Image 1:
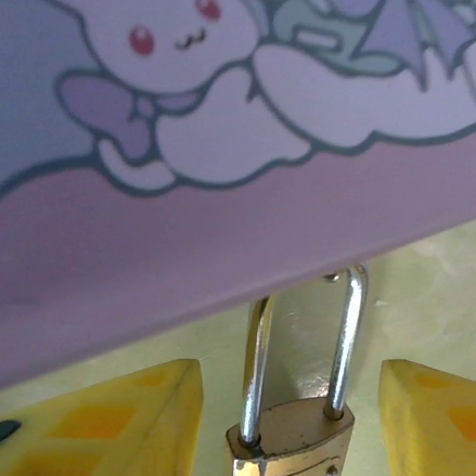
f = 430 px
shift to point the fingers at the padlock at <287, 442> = 0 millimeters to the left, 15 millimeters down
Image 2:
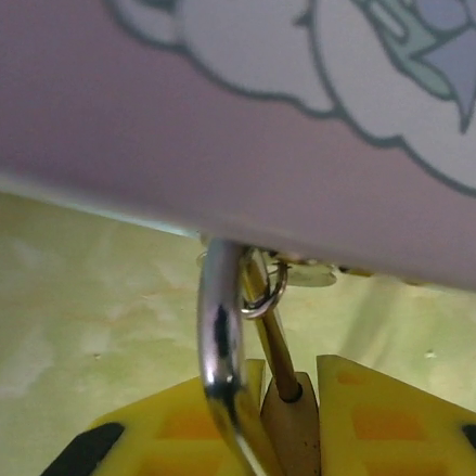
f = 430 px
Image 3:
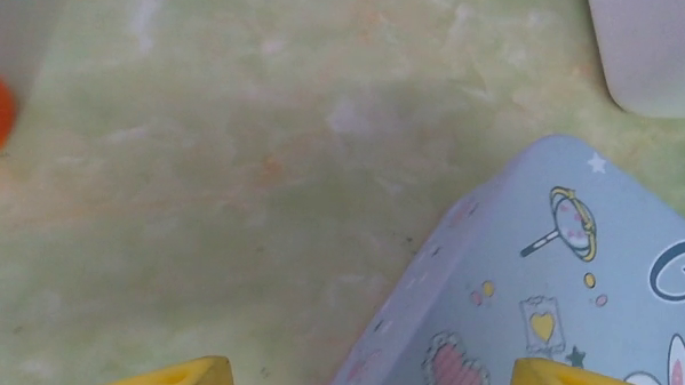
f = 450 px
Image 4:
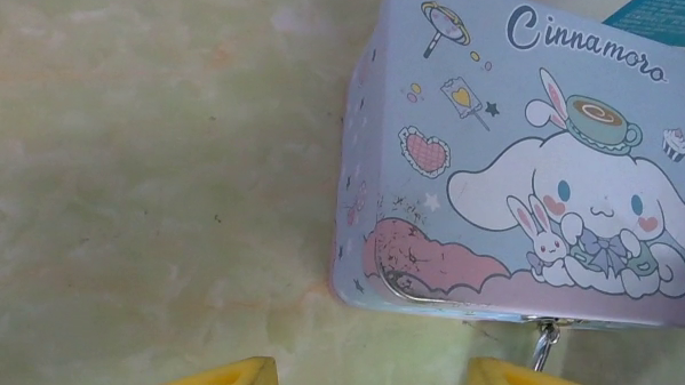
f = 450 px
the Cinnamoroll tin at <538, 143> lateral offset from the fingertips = 62 millimeters to the right
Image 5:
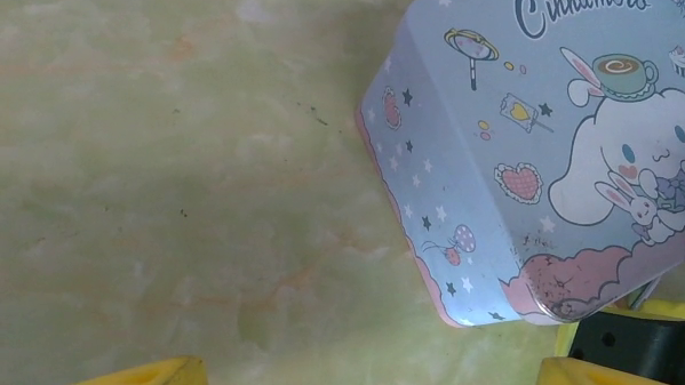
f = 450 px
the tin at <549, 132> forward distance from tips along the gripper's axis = 94 millimeters
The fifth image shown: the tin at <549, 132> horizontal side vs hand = right
